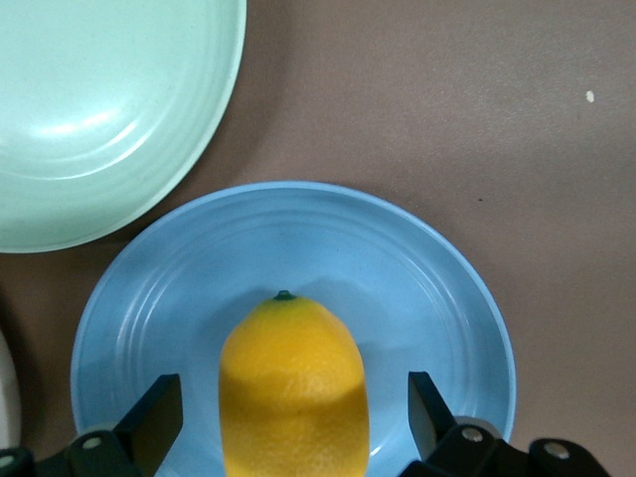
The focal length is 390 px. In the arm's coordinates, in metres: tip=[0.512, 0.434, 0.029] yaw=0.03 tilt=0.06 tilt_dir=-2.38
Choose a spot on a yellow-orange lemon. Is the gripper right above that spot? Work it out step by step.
Yellow-orange lemon: at (293, 382)
Where the gripper would land: (295, 380)
Gap right in the image ≈ 0.002 m
Gap up in the image ≈ 0.013 m
Image right, in the arm's axes = (cos(yaw), sin(yaw)) = (cos(0.03), sin(0.03)) = (1.000, 0.030)
Image up, in the arm's axes = (-sin(yaw), cos(yaw)) = (-0.030, 1.000)
Move = gap right × image right + gap up × image up = 0.002 × (1.000, 0.030) + 0.013 × (-0.030, 1.000) = (0.002, 0.013) m
Target = tip + move = (0.512, 0.434) + (0.002, 0.013) = (0.514, 0.447) m
Length of the move = √(0.002² + 0.013²) = 0.013 m
Lined up (within 0.02 m)? 0.013 < 0.02, so yes
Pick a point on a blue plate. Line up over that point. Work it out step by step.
Blue plate: at (427, 298)
Where the gripper would land: (295, 380)
Gap right in the image ≈ 0.059 m
Gap up in the image ≈ 0.031 m
Image right, in the arm's axes = (cos(yaw), sin(yaw)) = (cos(0.03), sin(0.03)) = (1.000, 0.030)
Image up, in the arm's axes = (-sin(yaw), cos(yaw)) = (-0.030, 1.000)
Move = gap right × image right + gap up × image up = 0.059 × (1.000, 0.030) + 0.031 × (-0.030, 1.000) = (0.058, 0.033) m
Target = tip + move = (0.512, 0.434) + (0.058, 0.033) = (0.570, 0.467) m
Length of the move = √(0.058² + 0.033²) = 0.067 m
Already lined up (within 0.02 m)? 0.067 ≥ 0.02, so no
